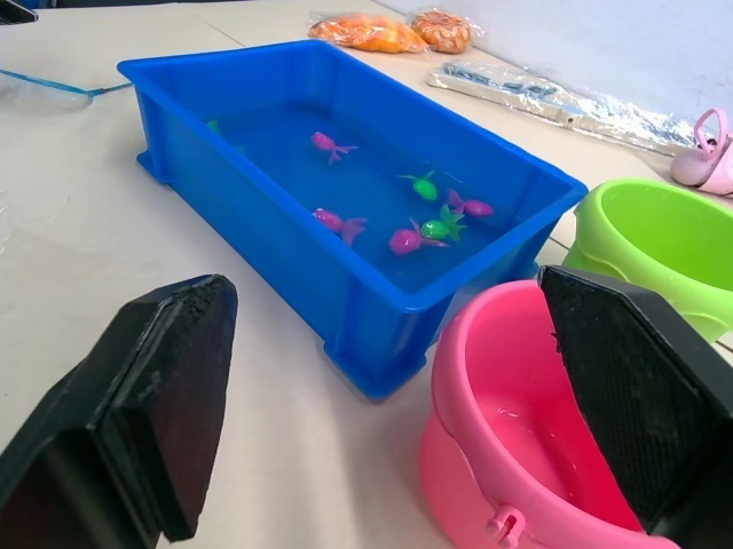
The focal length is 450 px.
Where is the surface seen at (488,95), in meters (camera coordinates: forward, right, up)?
(0.608, 0.167, 0.240)

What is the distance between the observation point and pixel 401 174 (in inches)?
15.45

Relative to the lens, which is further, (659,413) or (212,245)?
(212,245)

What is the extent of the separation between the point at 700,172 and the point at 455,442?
0.538 m

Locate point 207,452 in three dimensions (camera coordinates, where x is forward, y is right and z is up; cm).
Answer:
(7.5, -2.7, -3.1)

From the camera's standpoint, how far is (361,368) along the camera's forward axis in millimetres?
238

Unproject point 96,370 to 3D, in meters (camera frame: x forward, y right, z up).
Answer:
(0.060, -0.037, -0.014)

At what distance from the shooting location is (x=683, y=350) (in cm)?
6.1

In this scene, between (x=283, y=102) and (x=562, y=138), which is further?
(x=562, y=138)

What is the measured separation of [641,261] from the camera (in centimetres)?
23.6

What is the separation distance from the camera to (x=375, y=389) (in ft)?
0.762

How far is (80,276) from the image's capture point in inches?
10.90

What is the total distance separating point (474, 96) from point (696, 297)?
0.461 m

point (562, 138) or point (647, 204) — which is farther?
point (562, 138)

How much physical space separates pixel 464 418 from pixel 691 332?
0.290ft

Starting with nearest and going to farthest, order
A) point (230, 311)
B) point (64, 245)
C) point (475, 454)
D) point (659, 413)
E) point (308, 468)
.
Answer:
point (659, 413) → point (230, 311) → point (475, 454) → point (308, 468) → point (64, 245)

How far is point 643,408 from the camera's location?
0.064 metres

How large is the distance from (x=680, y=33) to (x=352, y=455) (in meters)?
0.694

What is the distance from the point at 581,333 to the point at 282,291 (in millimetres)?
215

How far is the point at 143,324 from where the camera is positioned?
6.8cm

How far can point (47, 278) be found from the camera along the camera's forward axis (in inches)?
10.68

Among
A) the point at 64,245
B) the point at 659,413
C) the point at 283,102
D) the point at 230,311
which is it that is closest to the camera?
the point at 659,413

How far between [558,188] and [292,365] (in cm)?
21.7
